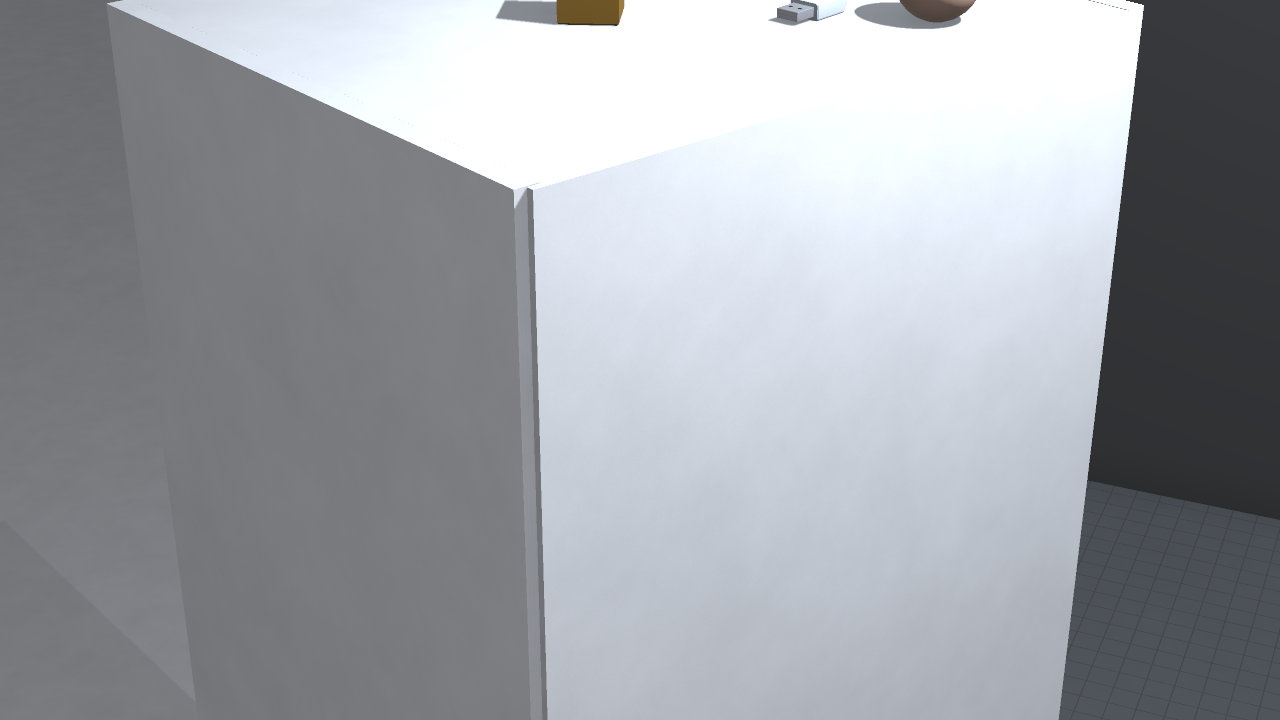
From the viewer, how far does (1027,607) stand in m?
0.987

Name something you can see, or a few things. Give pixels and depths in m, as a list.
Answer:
- plug (811, 9): 0.852 m

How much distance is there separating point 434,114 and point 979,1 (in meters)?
0.289

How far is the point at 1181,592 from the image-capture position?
1.356 m

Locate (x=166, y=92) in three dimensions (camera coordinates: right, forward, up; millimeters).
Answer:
(-215, 860, 122)

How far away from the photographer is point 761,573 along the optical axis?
32.62 inches

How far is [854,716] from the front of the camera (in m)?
0.915

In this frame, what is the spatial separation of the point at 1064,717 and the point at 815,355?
20.59 inches

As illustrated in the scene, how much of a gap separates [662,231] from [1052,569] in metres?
0.379

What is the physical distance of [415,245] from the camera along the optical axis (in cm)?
72.9

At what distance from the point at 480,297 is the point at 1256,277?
0.844m

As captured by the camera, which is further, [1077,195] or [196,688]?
[196,688]

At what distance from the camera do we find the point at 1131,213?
1396mm

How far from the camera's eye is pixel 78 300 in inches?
144.40

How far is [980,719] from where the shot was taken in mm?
995

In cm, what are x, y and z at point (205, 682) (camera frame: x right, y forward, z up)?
(-23.9, 103.8, -17.7)

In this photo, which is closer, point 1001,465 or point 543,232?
point 543,232

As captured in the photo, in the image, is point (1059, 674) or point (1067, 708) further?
point (1067, 708)
